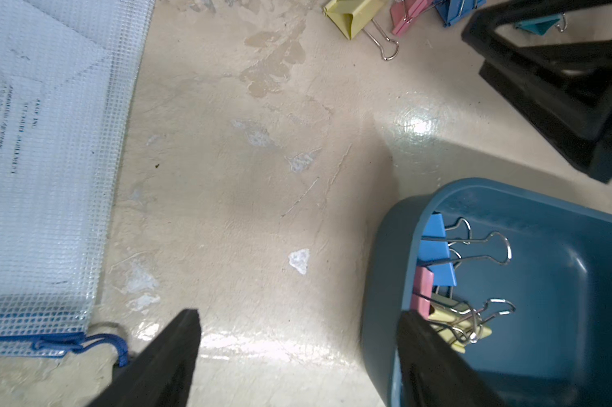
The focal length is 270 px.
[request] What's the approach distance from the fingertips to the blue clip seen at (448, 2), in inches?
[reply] 8.6 inches
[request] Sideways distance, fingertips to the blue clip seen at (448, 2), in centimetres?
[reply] 13.2 centimetres right
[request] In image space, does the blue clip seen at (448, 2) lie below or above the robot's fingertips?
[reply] above
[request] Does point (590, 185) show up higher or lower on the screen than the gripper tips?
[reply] higher
